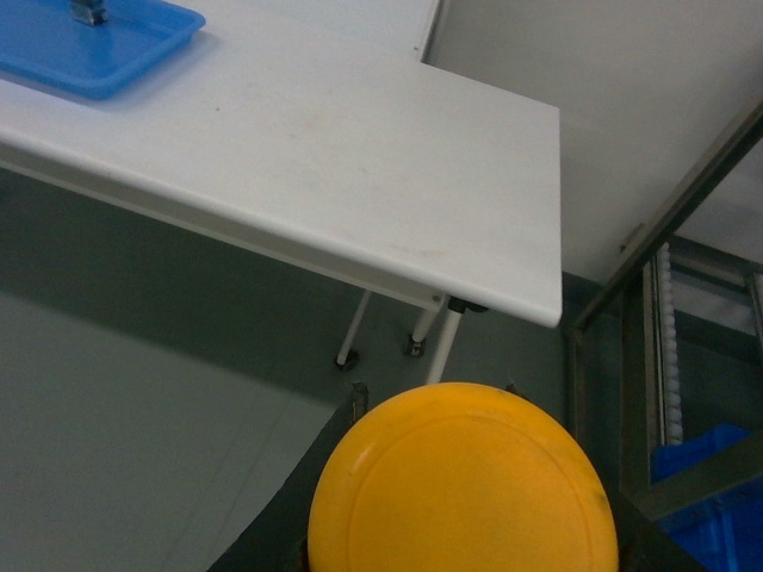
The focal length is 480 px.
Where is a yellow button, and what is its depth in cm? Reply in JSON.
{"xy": [464, 478], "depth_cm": 6.4}
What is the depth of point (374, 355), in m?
1.256
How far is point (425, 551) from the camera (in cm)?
6.1
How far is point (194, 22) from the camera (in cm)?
65.7
